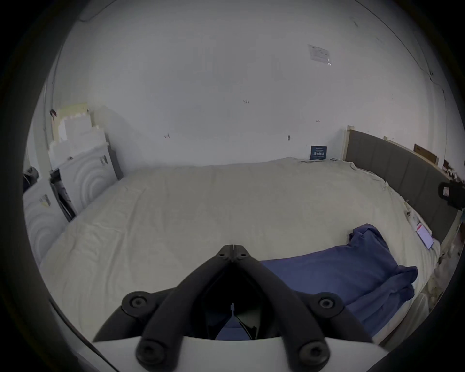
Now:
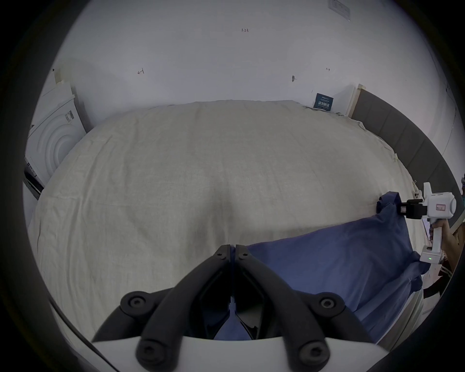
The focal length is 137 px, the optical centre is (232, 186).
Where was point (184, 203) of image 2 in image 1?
[205, 241]
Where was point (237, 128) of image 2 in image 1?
[241, 191]
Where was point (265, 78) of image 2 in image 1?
[266, 141]
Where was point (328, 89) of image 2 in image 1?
[321, 139]
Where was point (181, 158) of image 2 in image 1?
[203, 214]
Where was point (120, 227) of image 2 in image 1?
[161, 253]
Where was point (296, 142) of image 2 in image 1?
[284, 198]
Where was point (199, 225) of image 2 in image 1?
[213, 253]
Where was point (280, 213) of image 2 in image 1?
[263, 248]
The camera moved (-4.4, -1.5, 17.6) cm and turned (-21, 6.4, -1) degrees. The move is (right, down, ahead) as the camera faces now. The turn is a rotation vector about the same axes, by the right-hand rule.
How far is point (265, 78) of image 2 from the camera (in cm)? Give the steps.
In image 1: (266, 141)
Lens distortion: too large to triangulate
Depth by eye ≈ 67.9 cm
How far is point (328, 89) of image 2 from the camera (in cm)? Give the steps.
In image 1: (321, 139)
Lens distortion: too large to triangulate
Depth by eye ≈ 69.8 cm
